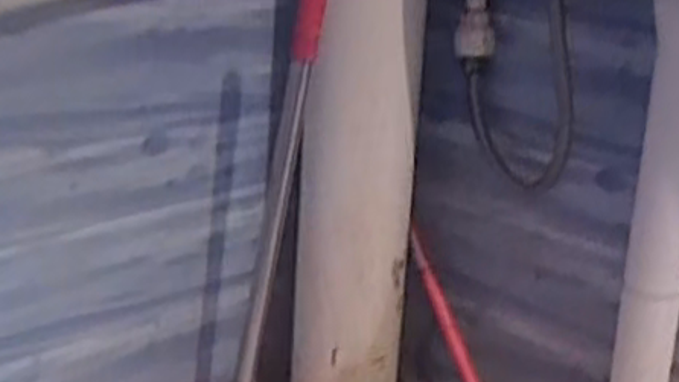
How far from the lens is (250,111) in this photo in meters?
1.06

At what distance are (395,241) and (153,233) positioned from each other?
239 millimetres

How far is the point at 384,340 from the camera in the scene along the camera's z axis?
3.451 feet

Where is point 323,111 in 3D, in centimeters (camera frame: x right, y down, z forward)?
(-1.3, -6.8, 93.0)

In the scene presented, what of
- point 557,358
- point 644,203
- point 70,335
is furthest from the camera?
point 557,358

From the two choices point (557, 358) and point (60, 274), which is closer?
point (60, 274)

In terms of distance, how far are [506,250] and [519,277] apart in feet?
0.10

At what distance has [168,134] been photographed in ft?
3.25

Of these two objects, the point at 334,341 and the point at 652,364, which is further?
the point at 334,341

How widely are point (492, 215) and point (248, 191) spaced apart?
250mm

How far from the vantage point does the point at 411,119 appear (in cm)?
106.5

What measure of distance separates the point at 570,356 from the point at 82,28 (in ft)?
1.83

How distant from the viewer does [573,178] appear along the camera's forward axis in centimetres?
98.0

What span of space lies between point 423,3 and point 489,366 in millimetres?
376

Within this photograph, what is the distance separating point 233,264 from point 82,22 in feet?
1.03

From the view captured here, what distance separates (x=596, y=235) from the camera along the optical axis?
1.01 meters

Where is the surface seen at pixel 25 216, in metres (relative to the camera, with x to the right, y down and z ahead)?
(-0.258, 0.022, 0.904)

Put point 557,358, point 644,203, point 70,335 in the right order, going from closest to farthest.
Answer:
point 644,203 → point 70,335 → point 557,358

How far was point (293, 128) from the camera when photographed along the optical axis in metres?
0.93

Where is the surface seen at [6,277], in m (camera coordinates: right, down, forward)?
(-0.274, 0.072, 0.906)

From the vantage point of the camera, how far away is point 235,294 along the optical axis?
111.8cm

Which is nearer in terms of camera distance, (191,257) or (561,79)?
(561,79)

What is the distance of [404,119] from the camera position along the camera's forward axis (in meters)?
1.03
